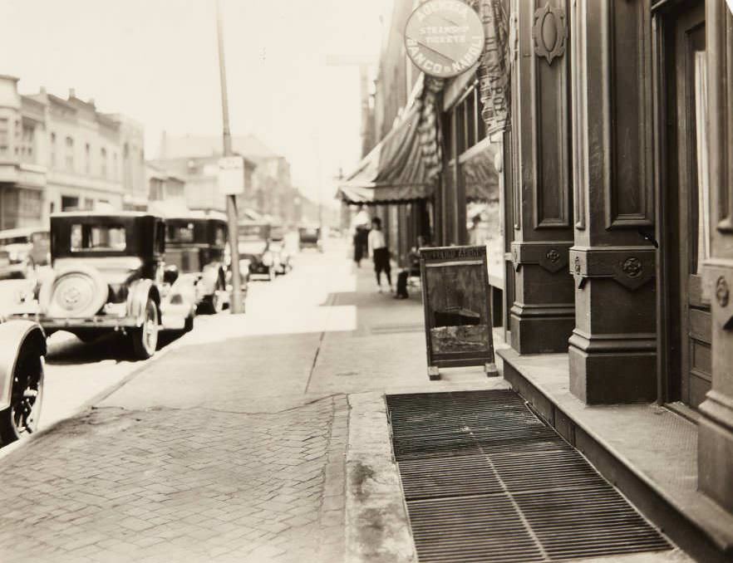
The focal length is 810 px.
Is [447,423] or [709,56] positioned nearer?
[709,56]

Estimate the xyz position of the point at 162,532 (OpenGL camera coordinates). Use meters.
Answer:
(-1.08, -1.33, -4.30)

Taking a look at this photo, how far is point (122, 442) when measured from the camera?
627 cm

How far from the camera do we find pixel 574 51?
5973mm

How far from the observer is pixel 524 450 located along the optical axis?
210 inches

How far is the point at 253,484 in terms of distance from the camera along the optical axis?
16.8 feet

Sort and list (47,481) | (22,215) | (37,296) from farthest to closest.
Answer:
(22,215) > (37,296) > (47,481)

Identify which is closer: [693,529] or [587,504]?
[693,529]

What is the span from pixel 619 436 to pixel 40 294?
8.22 m

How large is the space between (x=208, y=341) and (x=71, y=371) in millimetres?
2249

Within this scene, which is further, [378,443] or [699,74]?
[378,443]

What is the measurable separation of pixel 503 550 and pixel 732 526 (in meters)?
1.02

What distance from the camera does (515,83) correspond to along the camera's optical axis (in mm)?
8000

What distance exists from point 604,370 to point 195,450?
2960 millimetres

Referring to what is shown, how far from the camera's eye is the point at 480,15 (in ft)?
31.5

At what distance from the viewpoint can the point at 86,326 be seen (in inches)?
413

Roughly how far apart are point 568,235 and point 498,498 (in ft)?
12.5

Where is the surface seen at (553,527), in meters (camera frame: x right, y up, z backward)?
(0.92, -1.21, -4.01)

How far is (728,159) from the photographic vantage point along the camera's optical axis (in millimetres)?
3320

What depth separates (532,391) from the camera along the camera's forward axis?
6.48m

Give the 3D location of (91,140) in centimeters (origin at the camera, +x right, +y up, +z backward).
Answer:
(-1740, 893, -5159)

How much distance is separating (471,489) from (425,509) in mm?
390

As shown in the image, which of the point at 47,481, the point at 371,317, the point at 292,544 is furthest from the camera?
the point at 371,317
